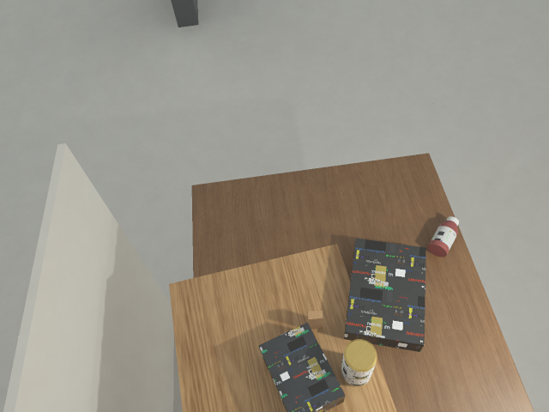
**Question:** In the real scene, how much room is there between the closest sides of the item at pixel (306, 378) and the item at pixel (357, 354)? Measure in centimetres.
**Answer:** 2.3 cm

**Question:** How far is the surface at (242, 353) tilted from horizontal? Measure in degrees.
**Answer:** 0°

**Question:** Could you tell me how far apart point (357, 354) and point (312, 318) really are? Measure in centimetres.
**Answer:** 14.1 cm

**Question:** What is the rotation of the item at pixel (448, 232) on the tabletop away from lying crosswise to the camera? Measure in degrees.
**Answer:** 56°

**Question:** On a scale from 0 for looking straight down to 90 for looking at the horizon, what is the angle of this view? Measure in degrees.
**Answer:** 35°

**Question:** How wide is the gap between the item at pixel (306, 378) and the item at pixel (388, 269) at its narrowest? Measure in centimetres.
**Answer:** 6.7 cm

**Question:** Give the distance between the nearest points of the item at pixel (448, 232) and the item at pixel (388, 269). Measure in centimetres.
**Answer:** 2.1 cm

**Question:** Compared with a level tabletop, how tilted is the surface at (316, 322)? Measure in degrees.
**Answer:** 89°

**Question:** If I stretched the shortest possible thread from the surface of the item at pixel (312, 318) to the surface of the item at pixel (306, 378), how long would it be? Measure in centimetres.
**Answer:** 0.6 cm

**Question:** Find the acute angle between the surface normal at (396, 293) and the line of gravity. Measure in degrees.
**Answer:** 0°

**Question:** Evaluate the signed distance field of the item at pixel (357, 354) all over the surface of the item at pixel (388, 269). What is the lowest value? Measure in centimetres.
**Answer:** 3.4 cm

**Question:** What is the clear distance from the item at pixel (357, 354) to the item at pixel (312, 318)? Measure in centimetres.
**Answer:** 8.8 cm

